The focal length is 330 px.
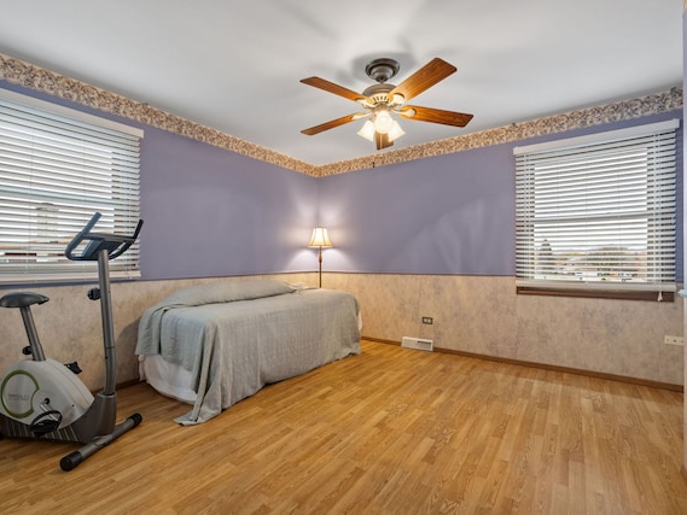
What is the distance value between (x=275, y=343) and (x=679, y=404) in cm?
326

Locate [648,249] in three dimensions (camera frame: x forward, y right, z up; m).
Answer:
(2.89, 2.73, 0.08)

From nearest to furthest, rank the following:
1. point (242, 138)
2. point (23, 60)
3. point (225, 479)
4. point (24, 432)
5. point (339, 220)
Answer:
point (225, 479), point (24, 432), point (23, 60), point (242, 138), point (339, 220)

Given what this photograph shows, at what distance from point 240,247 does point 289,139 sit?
1397 millimetres

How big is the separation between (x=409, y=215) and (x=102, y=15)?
10.8 feet

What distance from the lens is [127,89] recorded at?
284 centimetres

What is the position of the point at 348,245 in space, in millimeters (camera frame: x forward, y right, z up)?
(4793, 77, 176)

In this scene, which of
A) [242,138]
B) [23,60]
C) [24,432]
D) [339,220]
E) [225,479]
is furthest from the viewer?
[339,220]

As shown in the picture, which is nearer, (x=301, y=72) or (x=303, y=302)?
(x=301, y=72)

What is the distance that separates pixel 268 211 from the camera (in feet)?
14.1

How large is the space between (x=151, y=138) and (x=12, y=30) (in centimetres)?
113

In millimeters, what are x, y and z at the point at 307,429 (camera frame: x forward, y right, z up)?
(2188, -234, -1130)

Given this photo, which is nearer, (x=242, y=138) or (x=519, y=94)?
(x=519, y=94)

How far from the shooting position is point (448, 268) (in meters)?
3.93

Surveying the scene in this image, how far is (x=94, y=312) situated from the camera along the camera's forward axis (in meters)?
2.80

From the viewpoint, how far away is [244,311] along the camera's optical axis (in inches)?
110

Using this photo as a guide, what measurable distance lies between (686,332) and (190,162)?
403cm

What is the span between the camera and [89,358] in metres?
2.78

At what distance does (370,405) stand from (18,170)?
3.09m

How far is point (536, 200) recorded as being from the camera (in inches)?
134

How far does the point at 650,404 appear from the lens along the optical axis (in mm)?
2507

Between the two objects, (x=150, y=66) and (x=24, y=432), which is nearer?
(x=24, y=432)

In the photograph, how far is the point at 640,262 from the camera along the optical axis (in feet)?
9.57
